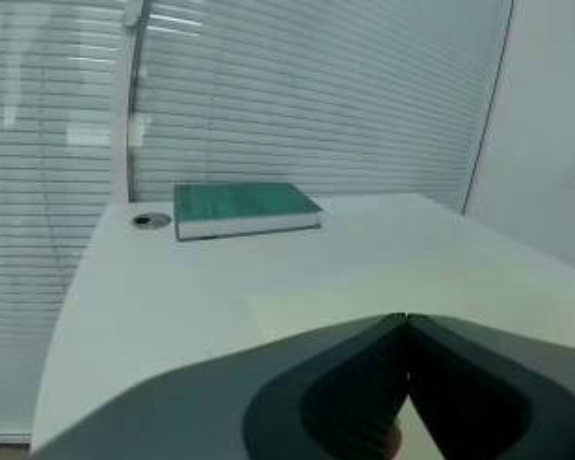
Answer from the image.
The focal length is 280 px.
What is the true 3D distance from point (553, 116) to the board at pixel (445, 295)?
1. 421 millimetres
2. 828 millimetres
2.
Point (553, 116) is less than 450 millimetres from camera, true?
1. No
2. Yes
1.
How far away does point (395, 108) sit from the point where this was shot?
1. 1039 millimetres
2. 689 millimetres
2.
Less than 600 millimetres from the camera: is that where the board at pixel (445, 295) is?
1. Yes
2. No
1.
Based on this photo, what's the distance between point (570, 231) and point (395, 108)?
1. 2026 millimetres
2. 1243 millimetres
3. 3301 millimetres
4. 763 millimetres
4.
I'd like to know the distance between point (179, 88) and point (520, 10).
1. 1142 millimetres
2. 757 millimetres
1.
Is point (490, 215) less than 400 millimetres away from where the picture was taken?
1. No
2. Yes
1.
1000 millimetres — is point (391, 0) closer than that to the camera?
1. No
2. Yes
2.
